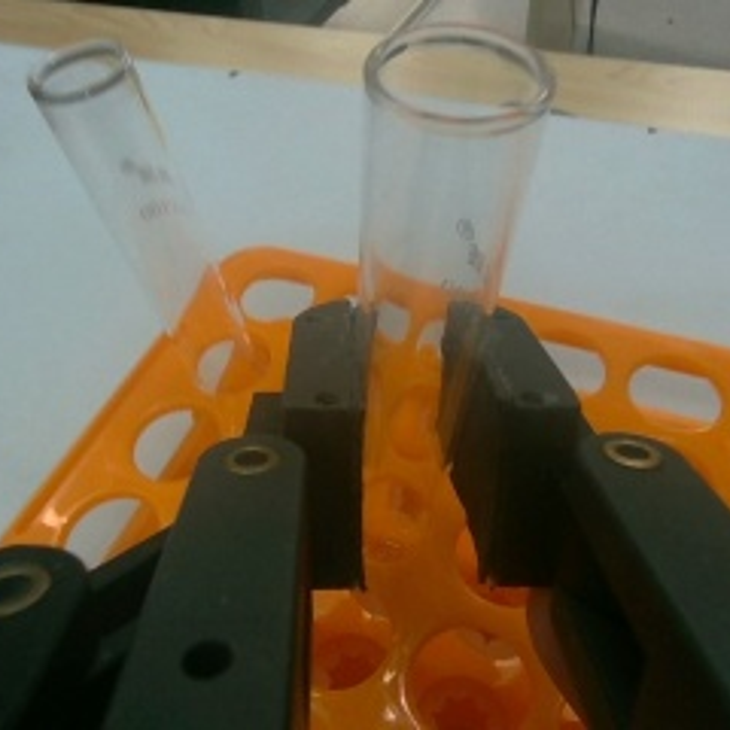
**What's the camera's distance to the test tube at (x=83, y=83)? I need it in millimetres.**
Around 92 millimetres.

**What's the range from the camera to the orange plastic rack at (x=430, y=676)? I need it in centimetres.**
I'd estimate 10.3 centimetres.

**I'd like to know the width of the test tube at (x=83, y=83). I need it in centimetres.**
Somewhere near 1.5 centimetres.

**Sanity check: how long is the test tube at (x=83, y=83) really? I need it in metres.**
close to 0.068 metres

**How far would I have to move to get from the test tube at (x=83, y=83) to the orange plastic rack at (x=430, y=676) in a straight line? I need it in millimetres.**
They're about 102 millimetres apart.

